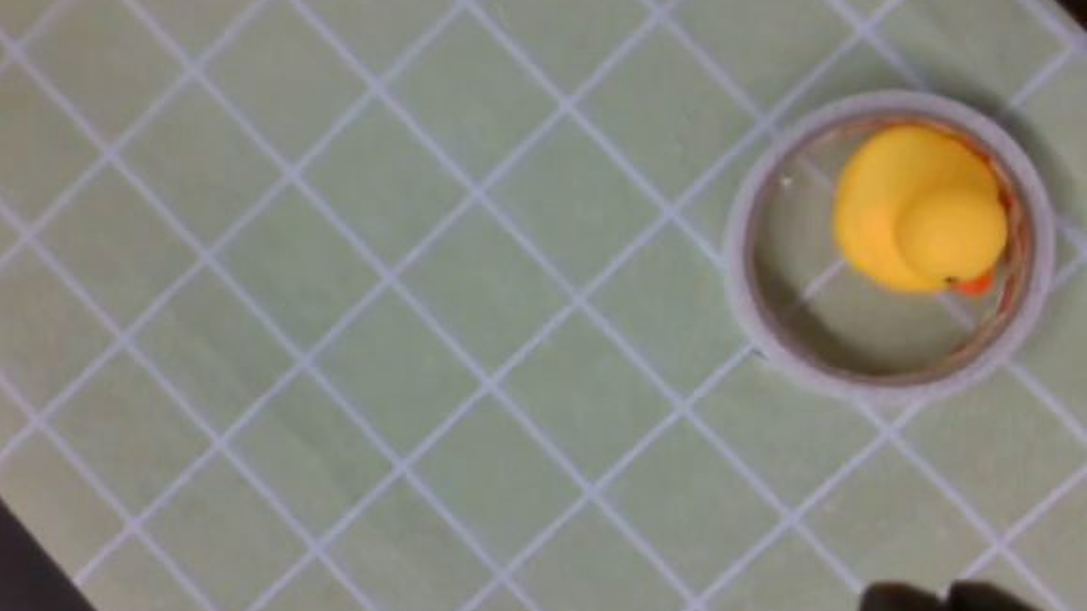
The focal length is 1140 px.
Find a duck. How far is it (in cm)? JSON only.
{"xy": [921, 212], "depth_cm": 31.9}
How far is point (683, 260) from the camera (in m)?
0.36
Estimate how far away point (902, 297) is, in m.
0.35
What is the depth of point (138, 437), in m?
0.38
